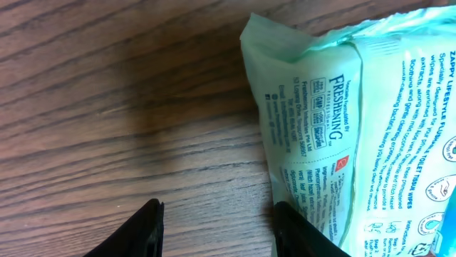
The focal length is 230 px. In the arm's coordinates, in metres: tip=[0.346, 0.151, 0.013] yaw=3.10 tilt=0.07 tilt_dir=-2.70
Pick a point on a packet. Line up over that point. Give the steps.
Packet: at (352, 86)
Where the gripper would land: (223, 182)
Error right in the picture ≈ 0.044 m
Error up in the picture ≈ 0.052 m
Picture right, in the arm's axes = (cos(yaw), sin(yaw)) = (cos(3.10), sin(3.10)) = (-0.999, 0.042)
Picture up, in the arm's axes = (-sin(yaw), cos(yaw)) = (-0.042, -0.999)
Move = error right × picture right + error up × picture up = 0.044 × (-0.999, 0.042) + 0.052 × (-0.042, -0.999) = (-0.046, -0.050) m
New position = tip + move = (0.346, 0.151) + (-0.046, -0.050) = (0.300, 0.101) m
Distance to move = √((-0.046)² + (-0.050)²) = 0.068 m
Lined up to begin with (within 0.02 m)? 0.068 ≥ 0.02, so no
